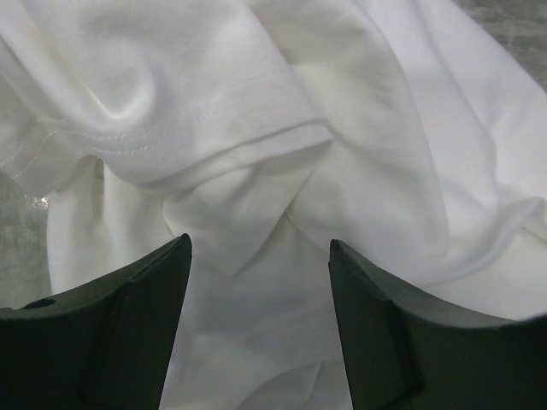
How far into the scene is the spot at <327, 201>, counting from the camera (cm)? 15.3 cm.
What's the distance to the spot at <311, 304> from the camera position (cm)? 18.1 cm.
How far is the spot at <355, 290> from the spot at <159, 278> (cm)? 6.3 cm.
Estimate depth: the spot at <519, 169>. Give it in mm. 195 mm.
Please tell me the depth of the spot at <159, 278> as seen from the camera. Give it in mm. 110 mm.
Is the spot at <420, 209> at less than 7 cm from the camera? No.
